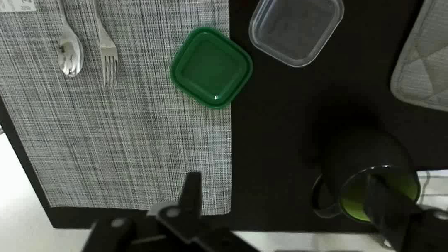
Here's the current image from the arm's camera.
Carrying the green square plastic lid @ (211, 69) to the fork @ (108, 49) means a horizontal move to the left in the frame.
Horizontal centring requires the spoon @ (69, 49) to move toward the right.
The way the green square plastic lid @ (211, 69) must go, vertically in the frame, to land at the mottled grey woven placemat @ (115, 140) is down.
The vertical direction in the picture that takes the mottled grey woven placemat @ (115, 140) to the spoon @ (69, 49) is up.
